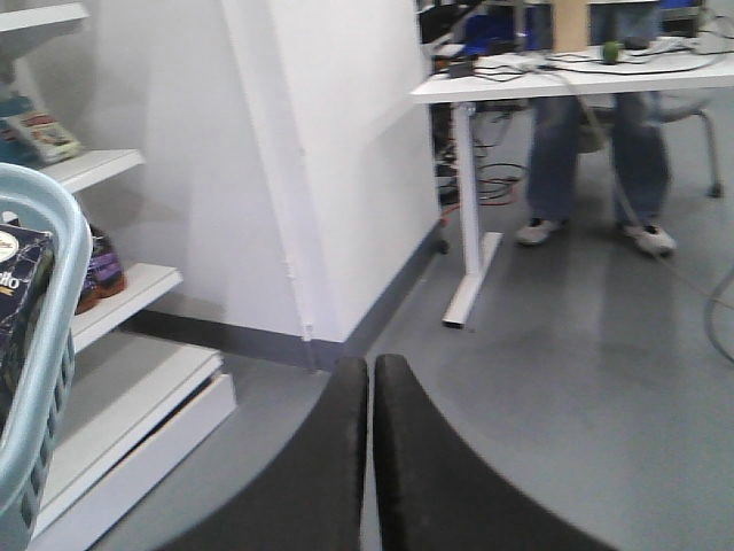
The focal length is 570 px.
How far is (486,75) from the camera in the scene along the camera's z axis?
1.619 m

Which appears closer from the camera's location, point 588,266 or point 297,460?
point 297,460

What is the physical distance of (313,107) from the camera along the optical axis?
4.658ft

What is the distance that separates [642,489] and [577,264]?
1.068 metres

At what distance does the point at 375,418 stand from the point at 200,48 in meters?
1.398

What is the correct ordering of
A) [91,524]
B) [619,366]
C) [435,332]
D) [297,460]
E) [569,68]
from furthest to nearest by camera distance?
[435,332] > [569,68] > [619,366] > [91,524] > [297,460]

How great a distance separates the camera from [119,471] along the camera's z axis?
1271 mm

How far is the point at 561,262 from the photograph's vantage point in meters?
2.115

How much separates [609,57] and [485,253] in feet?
2.843

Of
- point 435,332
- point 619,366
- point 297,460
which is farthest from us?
point 435,332

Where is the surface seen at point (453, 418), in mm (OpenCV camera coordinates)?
(228, 416, 1456)

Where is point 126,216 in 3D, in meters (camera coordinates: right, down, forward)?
(-0.730, -0.123, 1.750)

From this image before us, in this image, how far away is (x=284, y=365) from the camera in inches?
69.15

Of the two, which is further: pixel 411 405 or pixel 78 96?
pixel 78 96

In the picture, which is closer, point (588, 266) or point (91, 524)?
point (91, 524)

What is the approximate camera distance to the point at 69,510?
1.168 m

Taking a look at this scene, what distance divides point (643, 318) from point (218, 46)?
1.338 meters

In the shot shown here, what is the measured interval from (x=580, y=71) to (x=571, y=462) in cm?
97.8

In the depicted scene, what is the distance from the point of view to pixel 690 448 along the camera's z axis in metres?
1.201

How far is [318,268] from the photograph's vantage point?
1549 mm

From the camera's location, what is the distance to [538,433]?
1374 mm

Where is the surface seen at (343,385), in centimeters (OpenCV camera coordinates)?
(-0.4, 2.3, 10.2)

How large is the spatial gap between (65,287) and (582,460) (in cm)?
127.6
